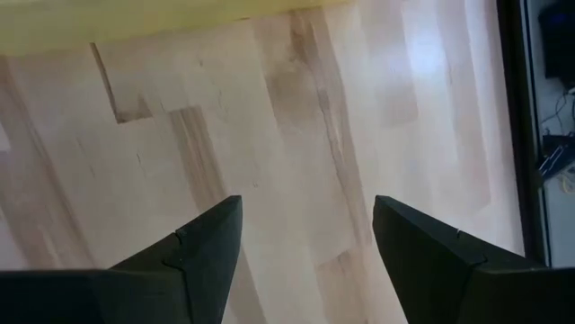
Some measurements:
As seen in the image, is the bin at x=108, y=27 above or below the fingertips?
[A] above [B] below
[A]
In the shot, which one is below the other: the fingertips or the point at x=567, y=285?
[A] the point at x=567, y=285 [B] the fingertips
[A]
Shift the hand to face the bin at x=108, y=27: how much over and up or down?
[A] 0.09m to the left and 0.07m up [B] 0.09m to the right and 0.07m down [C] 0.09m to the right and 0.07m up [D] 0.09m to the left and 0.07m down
[A]
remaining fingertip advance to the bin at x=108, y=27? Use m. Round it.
0.04m
